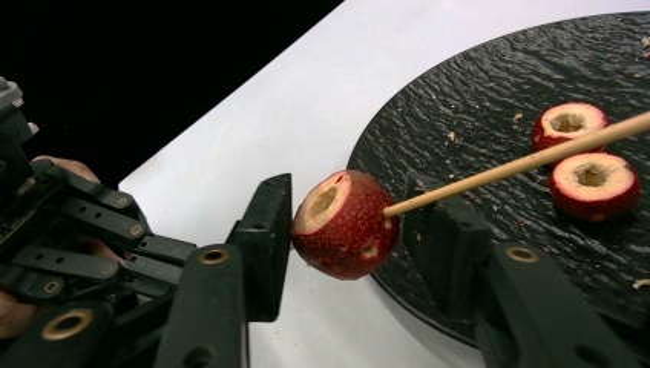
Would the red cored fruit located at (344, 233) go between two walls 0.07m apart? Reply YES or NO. YES.
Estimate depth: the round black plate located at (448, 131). 0.212m.
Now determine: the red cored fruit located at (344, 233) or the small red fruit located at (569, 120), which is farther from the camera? The small red fruit.
